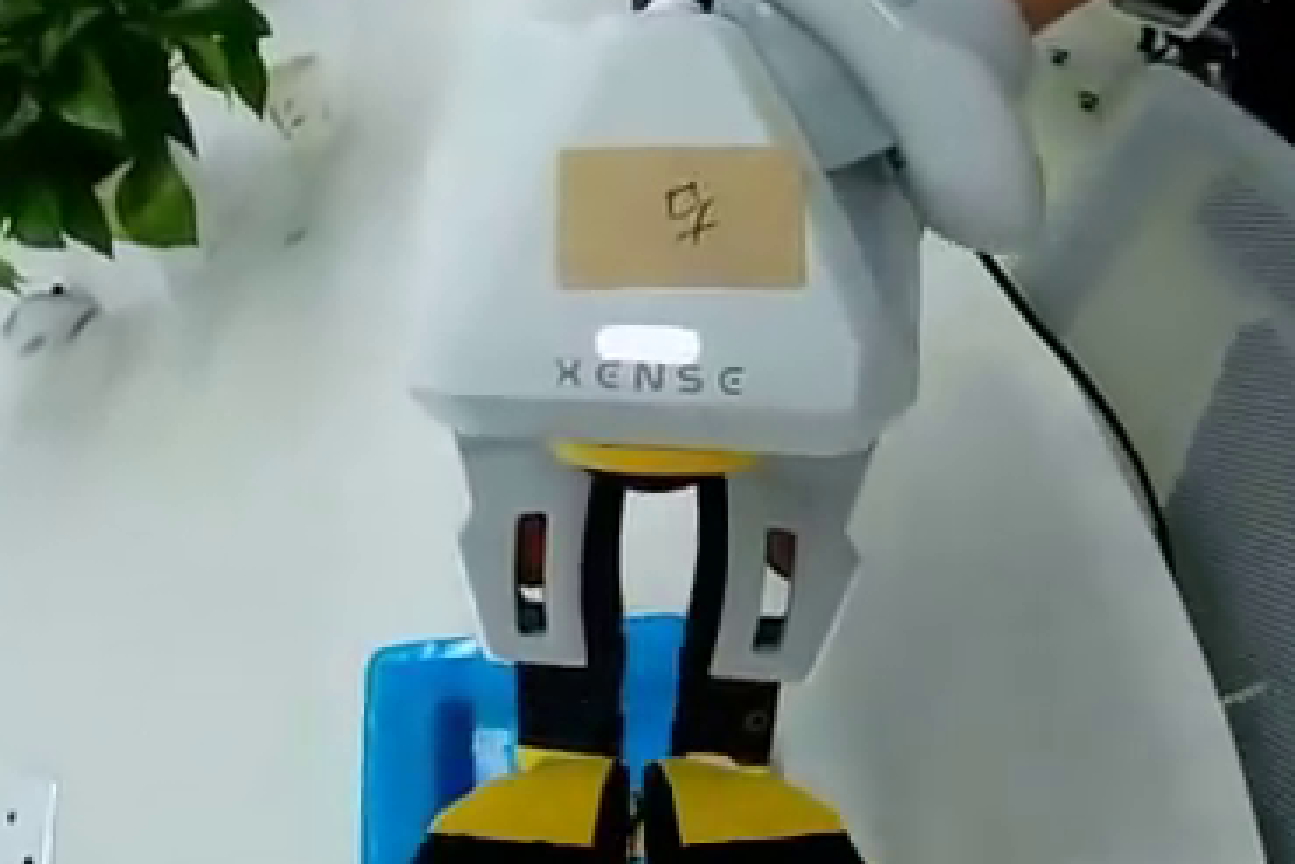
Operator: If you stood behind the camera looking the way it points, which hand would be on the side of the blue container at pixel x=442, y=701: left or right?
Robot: left
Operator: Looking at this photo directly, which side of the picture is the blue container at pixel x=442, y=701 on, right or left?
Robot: left
